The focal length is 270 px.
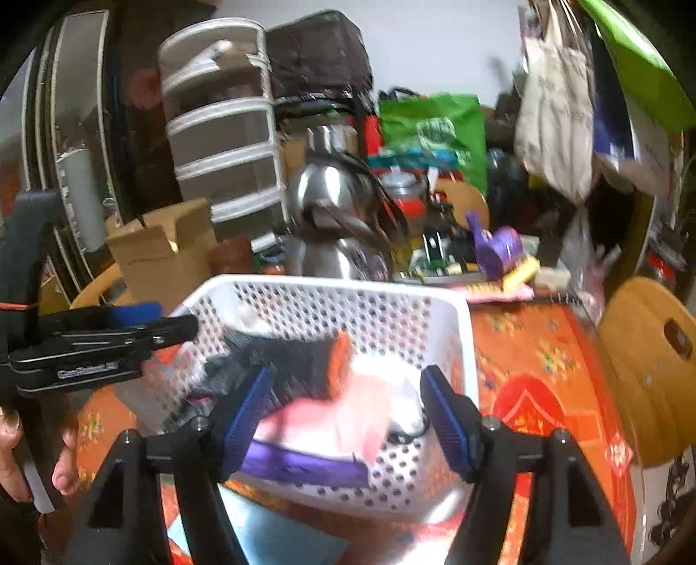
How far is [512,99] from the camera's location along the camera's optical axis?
729 mm

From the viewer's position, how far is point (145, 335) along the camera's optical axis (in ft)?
0.392

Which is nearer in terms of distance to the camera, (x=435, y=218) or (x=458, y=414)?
(x=458, y=414)

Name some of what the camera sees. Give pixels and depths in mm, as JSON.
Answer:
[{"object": "basket", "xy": [461, 348], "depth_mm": 192}, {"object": "orange patterned tablecloth", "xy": [544, 370], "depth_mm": 288}]

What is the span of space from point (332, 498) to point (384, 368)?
165 millimetres

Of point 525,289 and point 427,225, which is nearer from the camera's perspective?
point 525,289

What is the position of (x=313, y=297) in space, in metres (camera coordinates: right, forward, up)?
(-0.035, 0.302, 0.001)

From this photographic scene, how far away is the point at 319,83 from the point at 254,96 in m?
0.436

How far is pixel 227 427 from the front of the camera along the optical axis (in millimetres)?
75

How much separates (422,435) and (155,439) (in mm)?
248

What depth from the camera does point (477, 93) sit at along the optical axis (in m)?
0.821

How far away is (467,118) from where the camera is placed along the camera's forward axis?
68.4 cm

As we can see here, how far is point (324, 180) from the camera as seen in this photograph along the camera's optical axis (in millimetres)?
297

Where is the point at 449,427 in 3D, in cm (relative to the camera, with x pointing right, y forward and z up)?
(3.7, 8.0, -4.5)

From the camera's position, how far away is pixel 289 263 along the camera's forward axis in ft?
1.214

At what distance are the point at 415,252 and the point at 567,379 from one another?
330 mm

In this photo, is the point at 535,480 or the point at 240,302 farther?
the point at 240,302

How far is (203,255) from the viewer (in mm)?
431
